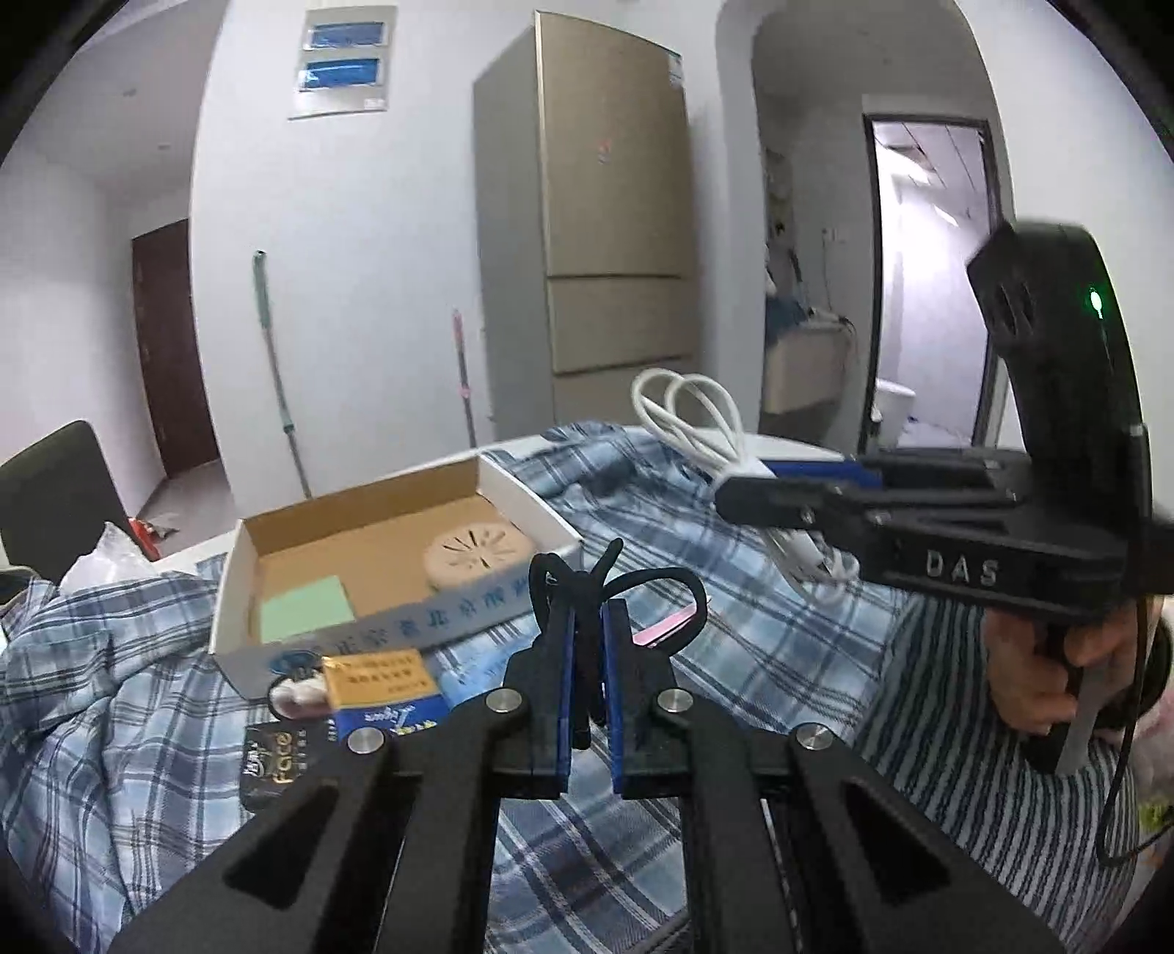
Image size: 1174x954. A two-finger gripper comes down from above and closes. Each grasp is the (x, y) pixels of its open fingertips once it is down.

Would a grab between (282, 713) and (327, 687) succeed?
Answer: No

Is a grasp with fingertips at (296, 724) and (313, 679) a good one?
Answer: Yes

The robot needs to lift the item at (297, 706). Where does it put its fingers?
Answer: [[286, 727], [302, 678]]

